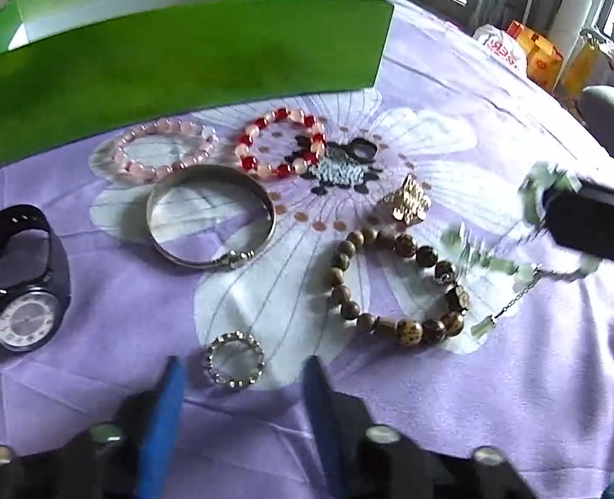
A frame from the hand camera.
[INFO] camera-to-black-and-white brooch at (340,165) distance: 8.1 inches
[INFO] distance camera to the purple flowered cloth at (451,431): 5.1 inches
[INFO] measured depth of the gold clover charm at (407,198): 7.1 inches
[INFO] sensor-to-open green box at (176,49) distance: 6.8 inches
